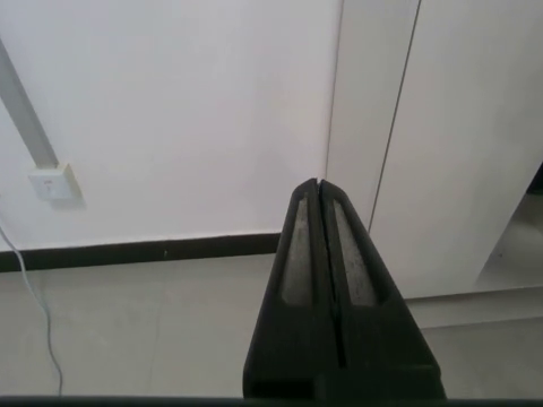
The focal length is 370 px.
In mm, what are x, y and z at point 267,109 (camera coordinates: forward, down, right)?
(618, -158, -7)

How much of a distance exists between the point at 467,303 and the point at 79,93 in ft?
2.654

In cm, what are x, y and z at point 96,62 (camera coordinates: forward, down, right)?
(55.0, -20.8, -25.7)

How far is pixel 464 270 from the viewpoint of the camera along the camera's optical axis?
0.589 meters

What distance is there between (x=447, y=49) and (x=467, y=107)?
0.253 feet

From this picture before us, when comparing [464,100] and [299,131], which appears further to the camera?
[299,131]

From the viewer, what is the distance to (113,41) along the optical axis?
535 mm

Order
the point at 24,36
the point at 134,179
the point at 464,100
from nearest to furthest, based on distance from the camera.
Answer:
1. the point at 464,100
2. the point at 24,36
3. the point at 134,179

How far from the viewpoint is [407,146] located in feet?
1.338

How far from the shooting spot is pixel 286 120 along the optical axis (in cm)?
63.3

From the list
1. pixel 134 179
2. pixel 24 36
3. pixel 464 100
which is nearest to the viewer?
pixel 464 100

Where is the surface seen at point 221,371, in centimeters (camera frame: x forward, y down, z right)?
(65.3, 30.0, -9.0)

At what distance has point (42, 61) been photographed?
1.783ft

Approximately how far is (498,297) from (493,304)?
0.018 meters

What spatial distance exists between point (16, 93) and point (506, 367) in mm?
952

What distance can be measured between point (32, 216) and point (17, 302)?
18.3 cm

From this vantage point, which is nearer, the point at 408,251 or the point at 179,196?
the point at 408,251

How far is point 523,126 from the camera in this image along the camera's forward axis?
41.3 centimetres

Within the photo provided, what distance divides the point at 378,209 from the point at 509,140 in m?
0.174

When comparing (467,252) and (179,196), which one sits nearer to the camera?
(467,252)

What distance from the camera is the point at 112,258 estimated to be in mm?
766

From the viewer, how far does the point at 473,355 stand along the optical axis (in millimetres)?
678

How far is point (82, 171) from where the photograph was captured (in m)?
0.652
